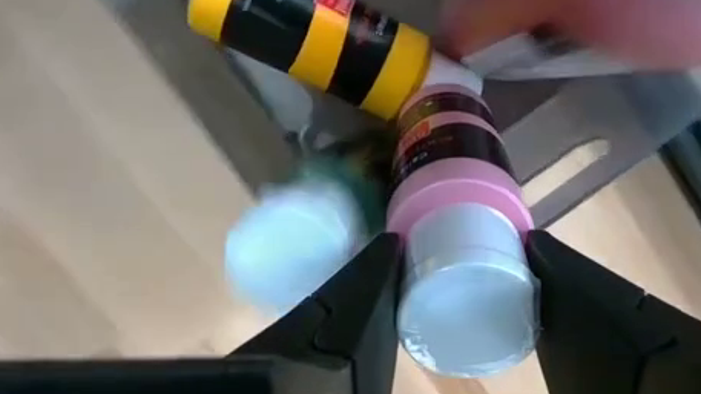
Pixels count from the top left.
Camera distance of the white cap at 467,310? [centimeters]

Somewhere near 8.8 centimeters.

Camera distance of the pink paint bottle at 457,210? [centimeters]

Somewhere near 9.9 centimeters.

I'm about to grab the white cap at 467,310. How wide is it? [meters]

Something like 0.023 meters.

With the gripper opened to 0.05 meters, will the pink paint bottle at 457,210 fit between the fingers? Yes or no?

Yes.

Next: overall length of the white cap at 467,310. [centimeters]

close to 3.2 centimeters

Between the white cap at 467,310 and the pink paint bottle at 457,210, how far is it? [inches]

It's about 0.8 inches.

